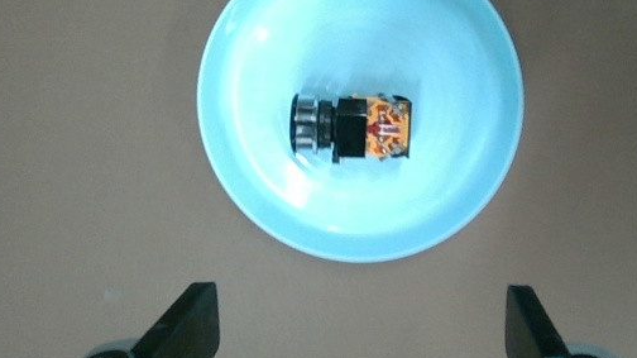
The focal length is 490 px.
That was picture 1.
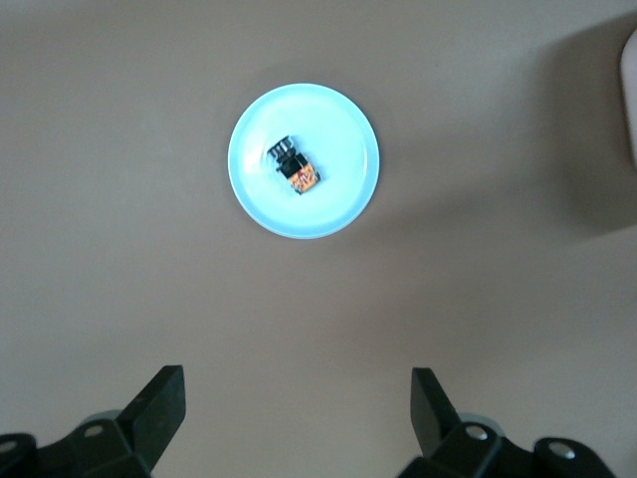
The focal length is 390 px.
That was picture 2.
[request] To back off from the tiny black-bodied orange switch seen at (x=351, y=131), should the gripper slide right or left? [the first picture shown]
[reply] right
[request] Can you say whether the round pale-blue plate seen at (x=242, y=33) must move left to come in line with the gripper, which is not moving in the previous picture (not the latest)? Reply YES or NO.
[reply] NO
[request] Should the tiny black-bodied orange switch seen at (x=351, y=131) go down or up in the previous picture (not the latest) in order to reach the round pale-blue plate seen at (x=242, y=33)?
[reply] up
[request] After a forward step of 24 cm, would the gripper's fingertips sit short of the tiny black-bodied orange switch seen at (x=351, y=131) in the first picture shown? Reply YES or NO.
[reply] NO
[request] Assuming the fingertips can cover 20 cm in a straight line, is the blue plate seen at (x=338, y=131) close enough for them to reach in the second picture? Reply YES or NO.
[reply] NO
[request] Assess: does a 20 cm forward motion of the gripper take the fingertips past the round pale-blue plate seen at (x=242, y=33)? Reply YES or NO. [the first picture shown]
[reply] YES
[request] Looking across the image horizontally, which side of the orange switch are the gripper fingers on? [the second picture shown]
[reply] right
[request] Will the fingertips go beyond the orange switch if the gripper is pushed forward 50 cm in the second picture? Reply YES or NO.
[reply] YES
